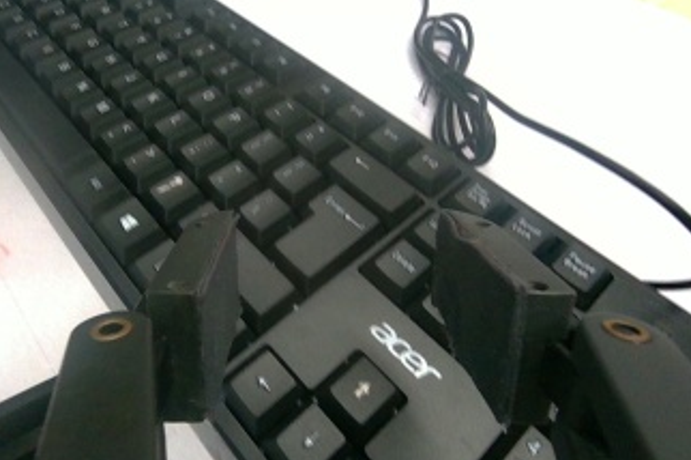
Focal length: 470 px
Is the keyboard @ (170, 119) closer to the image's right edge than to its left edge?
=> no
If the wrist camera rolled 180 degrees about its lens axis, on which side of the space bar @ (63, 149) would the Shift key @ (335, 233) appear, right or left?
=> left
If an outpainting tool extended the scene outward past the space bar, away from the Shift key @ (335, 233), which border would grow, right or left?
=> left
